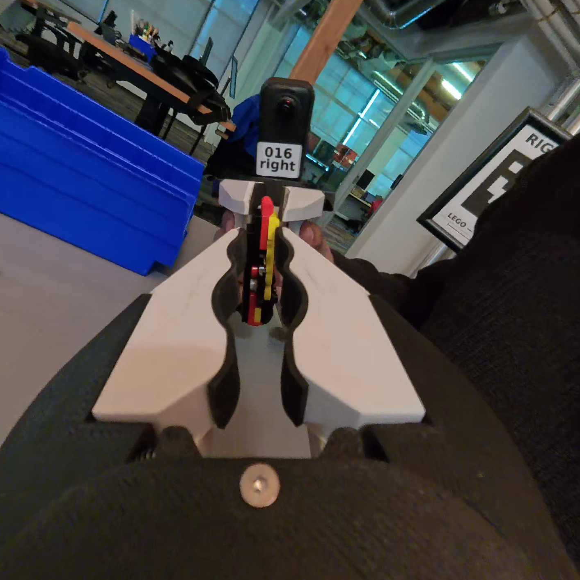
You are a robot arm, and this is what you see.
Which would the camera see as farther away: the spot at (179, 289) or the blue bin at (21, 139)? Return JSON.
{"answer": "blue bin at (21, 139)"}
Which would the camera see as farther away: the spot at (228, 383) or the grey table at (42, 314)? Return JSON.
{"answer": "grey table at (42, 314)"}
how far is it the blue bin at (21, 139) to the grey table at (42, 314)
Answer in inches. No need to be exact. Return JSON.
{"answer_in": 6}
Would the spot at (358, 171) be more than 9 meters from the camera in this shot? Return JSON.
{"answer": false}
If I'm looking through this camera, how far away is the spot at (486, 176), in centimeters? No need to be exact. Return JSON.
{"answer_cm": 75}
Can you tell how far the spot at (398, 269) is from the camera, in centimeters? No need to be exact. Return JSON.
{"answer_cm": 328}
